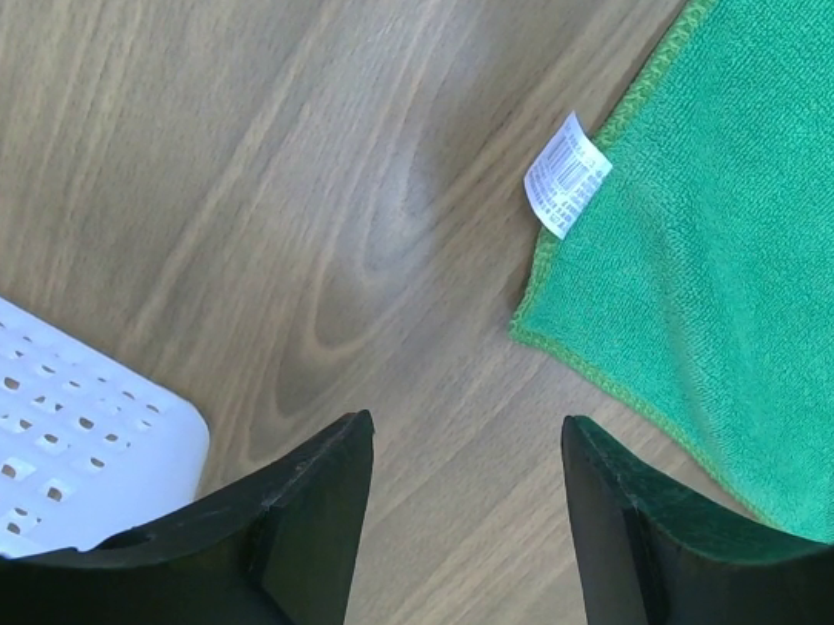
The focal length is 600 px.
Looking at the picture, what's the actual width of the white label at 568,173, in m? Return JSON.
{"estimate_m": 0.019}
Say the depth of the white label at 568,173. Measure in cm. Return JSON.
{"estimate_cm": 17.3}
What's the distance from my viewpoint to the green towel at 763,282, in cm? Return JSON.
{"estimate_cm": 18.6}
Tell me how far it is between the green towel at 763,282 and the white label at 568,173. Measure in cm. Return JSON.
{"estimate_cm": 7.0}
